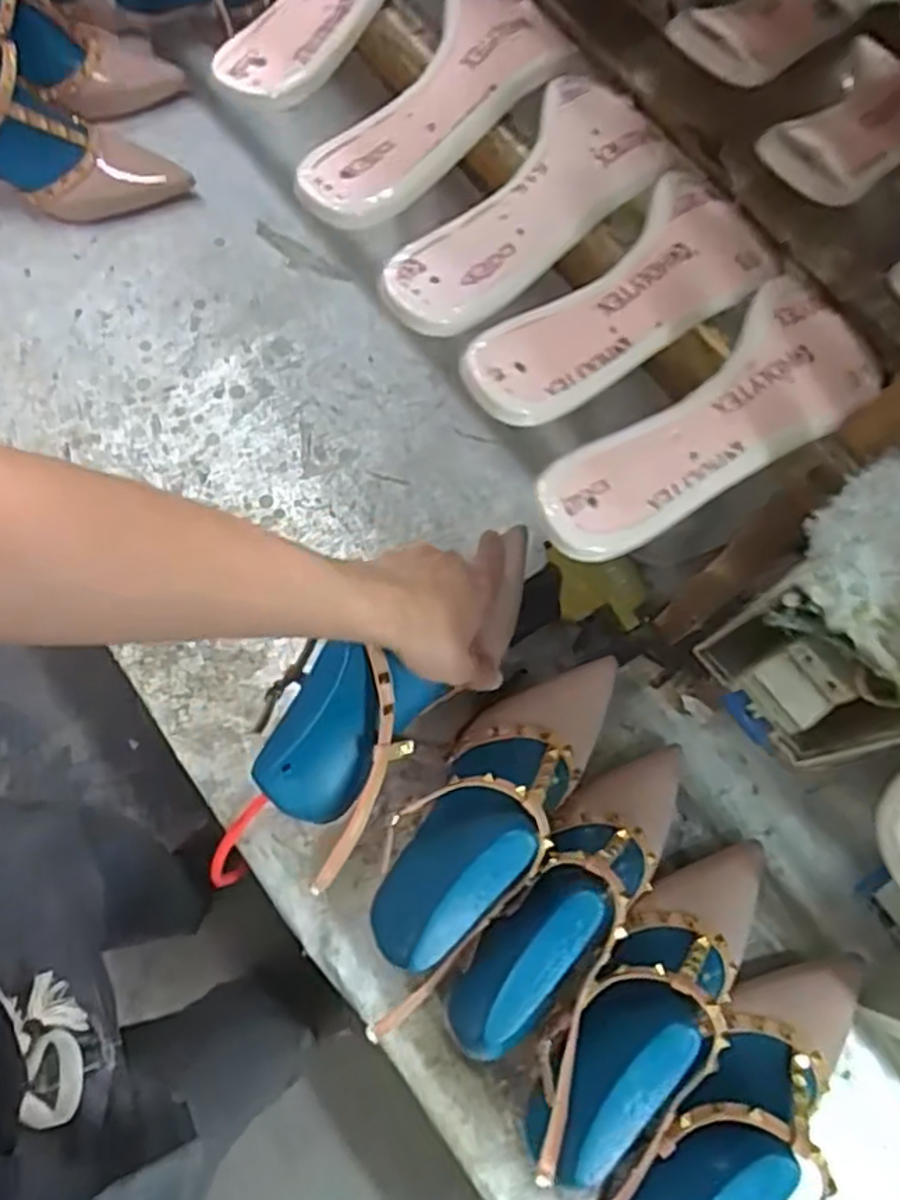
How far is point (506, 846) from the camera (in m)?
0.488
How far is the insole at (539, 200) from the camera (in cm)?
38.6
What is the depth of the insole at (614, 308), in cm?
37.4
